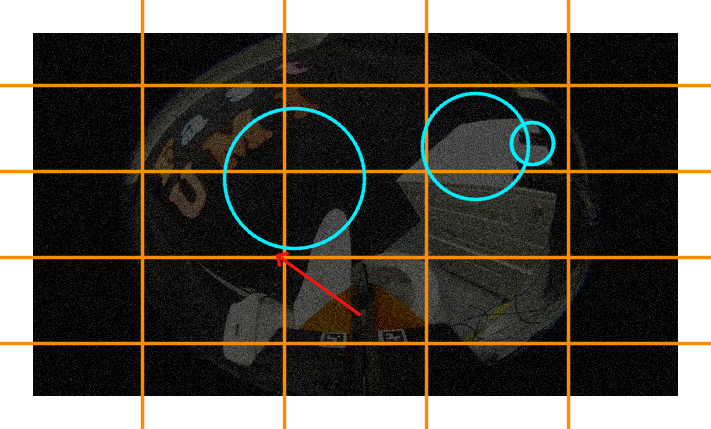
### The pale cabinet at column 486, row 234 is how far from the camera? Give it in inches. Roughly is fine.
about 13 inches

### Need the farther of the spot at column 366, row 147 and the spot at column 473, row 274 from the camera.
the spot at column 366, row 147

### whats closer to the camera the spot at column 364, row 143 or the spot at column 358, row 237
the spot at column 364, row 143

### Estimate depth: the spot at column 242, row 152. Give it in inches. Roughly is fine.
about 29 inches

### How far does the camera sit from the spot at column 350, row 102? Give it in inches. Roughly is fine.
about 33 inches

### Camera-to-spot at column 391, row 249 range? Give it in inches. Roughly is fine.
about 54 inches

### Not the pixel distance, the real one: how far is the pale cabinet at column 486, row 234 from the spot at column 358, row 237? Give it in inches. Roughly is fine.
about 40 inches

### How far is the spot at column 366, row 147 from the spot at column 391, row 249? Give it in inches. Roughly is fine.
about 37 inches

